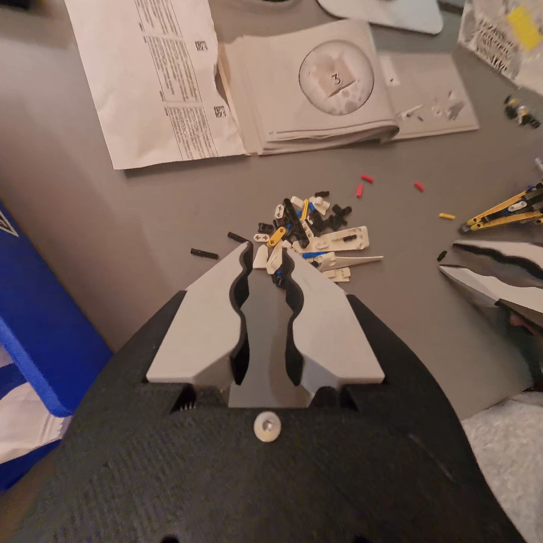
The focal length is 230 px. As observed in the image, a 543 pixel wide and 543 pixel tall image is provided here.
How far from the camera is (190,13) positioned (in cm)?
22.1

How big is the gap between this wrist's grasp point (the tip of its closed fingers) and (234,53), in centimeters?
24.3

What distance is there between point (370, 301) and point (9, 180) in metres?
0.336

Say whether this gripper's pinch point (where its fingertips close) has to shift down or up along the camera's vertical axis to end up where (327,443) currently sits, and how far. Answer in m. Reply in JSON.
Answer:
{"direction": "down", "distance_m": 0.050}

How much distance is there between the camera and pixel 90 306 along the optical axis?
0.178m

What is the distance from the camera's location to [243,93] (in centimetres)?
24.1

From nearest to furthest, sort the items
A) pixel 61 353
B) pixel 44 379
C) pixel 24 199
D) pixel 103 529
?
1. pixel 103 529
2. pixel 44 379
3. pixel 61 353
4. pixel 24 199

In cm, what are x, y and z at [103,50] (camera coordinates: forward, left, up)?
(19.1, 14.1, 18.6)

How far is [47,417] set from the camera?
4.07 inches

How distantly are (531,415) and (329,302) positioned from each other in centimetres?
34.4

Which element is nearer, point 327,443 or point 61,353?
point 327,443

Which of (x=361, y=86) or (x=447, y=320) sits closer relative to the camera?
(x=361, y=86)

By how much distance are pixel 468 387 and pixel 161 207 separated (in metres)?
0.392

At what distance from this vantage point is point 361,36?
0.259 metres

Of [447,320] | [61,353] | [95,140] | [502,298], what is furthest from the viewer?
[447,320]

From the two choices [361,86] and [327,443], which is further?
[361,86]

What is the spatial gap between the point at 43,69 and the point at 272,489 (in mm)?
324

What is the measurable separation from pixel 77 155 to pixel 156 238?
0.304 ft

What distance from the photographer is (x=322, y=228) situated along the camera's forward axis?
0.763ft

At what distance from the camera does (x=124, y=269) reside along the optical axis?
7.42 inches

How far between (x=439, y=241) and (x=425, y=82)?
235 mm

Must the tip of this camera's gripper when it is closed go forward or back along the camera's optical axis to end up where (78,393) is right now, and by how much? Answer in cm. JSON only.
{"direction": "back", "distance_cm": 5.4}

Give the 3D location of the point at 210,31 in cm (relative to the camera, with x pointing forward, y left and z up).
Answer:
(22.3, 6.0, 23.5)

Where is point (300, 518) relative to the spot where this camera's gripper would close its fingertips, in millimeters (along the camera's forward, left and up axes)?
(-114, -5, -56)

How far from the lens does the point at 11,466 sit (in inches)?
5.64

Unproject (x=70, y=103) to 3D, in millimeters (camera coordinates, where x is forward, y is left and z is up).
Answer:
(195, 172, 144)

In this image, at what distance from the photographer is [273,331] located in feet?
0.710
